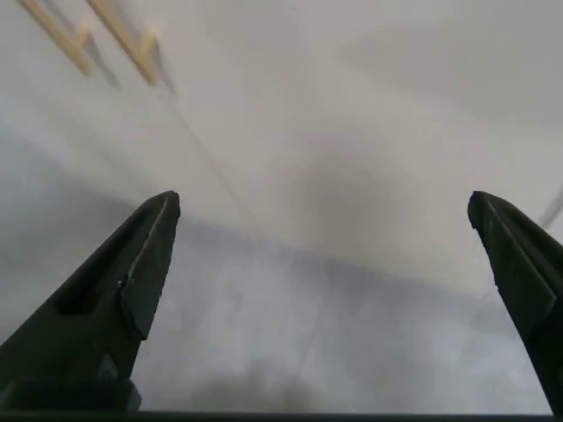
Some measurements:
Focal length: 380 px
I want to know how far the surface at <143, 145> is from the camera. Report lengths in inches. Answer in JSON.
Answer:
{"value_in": 22.2}
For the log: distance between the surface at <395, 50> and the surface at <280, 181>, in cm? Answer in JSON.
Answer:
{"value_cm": 26.1}
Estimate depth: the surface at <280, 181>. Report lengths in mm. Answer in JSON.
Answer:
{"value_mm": 501}
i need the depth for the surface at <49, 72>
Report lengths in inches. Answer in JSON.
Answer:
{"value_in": 18.8}
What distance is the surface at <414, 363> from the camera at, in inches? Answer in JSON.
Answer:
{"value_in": 27.7}
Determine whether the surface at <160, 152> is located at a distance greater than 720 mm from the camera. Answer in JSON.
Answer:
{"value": false}
